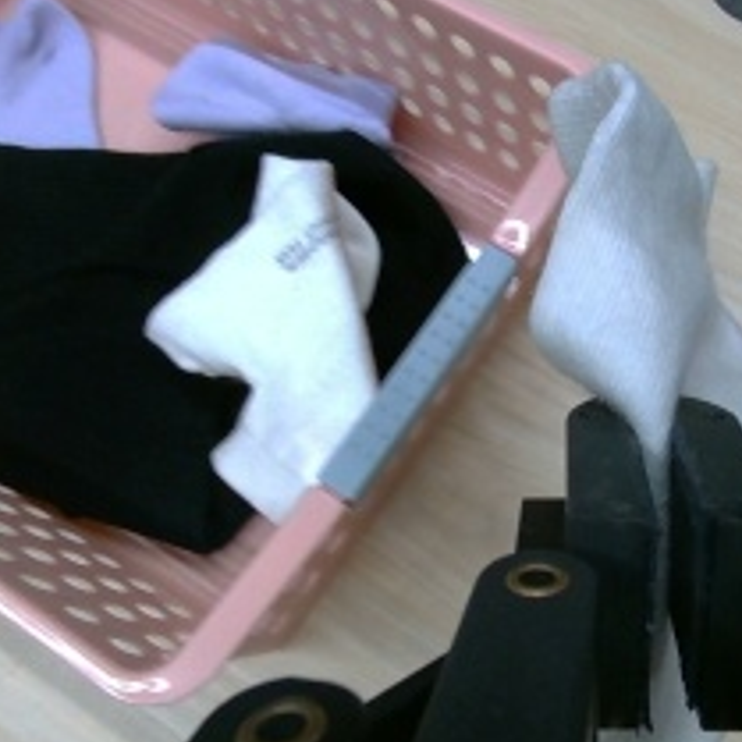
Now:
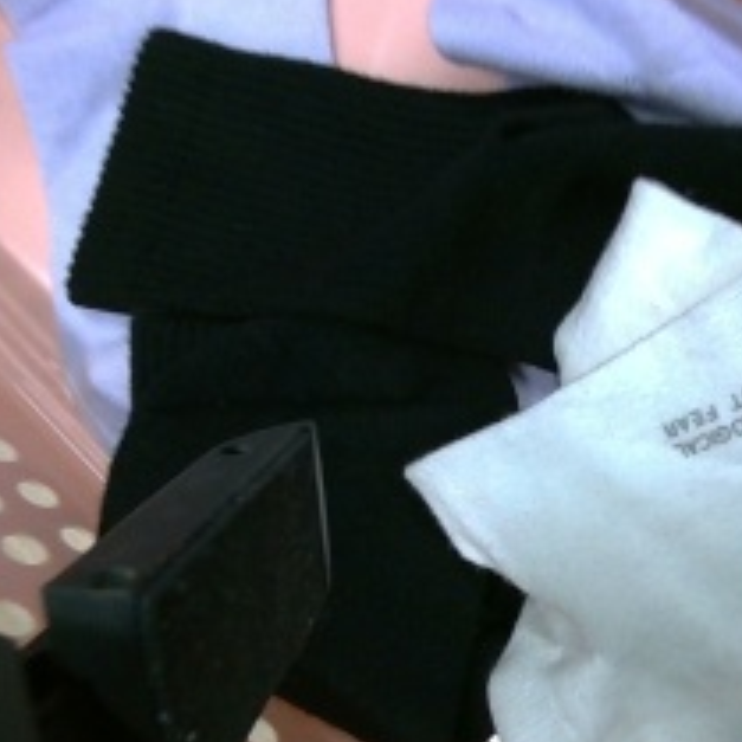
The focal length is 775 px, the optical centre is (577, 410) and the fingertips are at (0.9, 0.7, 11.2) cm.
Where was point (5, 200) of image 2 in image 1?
out of view
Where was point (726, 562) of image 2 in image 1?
[319, 321]
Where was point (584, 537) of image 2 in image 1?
[240, 326]
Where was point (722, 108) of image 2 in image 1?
[324, 124]
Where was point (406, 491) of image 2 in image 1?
[147, 347]
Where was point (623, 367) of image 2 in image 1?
[249, 232]
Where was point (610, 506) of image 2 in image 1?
[252, 306]
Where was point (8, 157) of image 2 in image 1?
out of view
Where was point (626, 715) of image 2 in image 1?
[282, 424]
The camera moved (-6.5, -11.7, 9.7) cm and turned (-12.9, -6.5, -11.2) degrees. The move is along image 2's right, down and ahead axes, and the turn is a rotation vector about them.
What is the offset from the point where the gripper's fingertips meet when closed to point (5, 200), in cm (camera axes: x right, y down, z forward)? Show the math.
Same point in image 1: out of view, so can't triangulate
Estimated depth ≈ 20.1 cm
Right of the camera ≈ -15.0 cm
Down from the camera ≈ -5.5 cm
Offset = (right, down, depth) − fingertips = (-15.0, -5.5, 20.1) − (0.9, 0.7, 11.2) = (-15.9, -6.2, 8.9) cm
Between the fingers? no
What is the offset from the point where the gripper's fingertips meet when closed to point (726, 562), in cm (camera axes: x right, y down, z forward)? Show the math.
Same point in image 1: (319, 321)
Lens distortion: small
Corrected for the turn = (319, 321) rotated by (12.9, 6.5, 11.2) degrees = (441, 100)
Parallax in y = 100 − 562 = -462 px
Pixels from centre = 100 − 410 = -310 px
Depth = (focal length × move down − pixels from centre × move ahead) ÷ parallax = (775 × (-11.7) − (-310) × 9.7) ÷ (-462) = (-9067.5 − (-3007)) ÷ (-462) = -6060.5 ÷ (-462) = 13.1 cm
Right of the camera = (x − centre x) × depth ÷ focal length = (726 − 577) × 13.1 ÷ 775 = 2.5 cm
Down from the camera = (y − centre y) × depth ÷ focal length = (562 − 410) × 13.1 ÷ 775 = 2.6 cm
Offset = (right, down, depth) − fingertips = (2.5, 2.6, 13.1) − (0.9, 0.7, 11.2) = (1.6, 1.9, 1.9) cm
Between the fingers? no
